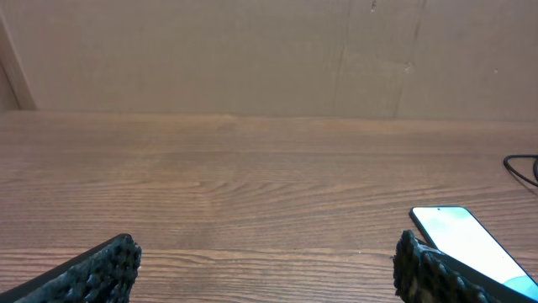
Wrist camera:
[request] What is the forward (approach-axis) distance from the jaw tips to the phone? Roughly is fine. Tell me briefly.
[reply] Close to 18 cm.
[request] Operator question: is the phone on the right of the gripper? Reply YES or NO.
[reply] YES
